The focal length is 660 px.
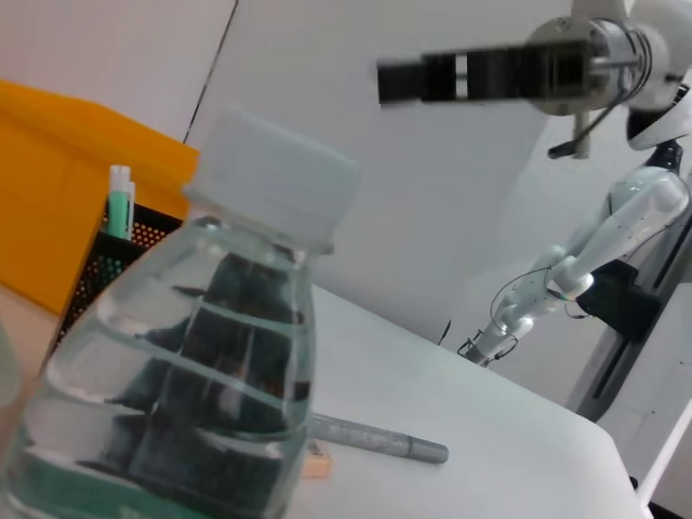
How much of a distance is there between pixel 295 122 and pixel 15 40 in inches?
13.98

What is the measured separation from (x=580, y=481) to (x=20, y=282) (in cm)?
44.7

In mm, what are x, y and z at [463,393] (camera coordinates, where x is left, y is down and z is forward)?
(-118, 124, 626)

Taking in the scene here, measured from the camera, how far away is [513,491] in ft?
1.520

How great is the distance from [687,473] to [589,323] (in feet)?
2.679

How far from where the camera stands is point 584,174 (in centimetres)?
249.7

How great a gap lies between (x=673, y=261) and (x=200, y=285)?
1979 millimetres

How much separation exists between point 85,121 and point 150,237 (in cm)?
24.3

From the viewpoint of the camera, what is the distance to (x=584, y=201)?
2511 millimetres

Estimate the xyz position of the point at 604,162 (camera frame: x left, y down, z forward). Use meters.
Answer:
(-0.989, -0.371, 2.472)

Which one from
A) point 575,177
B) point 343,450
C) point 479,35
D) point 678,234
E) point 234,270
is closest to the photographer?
point 234,270

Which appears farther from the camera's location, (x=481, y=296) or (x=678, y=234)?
(x=481, y=296)

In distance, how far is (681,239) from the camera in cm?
184.2

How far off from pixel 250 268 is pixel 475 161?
684 millimetres

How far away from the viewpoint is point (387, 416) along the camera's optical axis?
492 millimetres

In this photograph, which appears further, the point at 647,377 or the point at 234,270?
the point at 647,377

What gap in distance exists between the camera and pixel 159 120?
2.511 feet

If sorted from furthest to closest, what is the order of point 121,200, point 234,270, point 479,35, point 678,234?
point 678,234, point 479,35, point 121,200, point 234,270

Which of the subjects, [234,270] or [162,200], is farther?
[162,200]

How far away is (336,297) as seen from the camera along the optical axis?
2.524 feet

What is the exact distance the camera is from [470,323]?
269.9 cm

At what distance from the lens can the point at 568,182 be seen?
8.257 ft

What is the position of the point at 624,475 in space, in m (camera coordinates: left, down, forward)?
(-0.255, 0.191, 0.595)
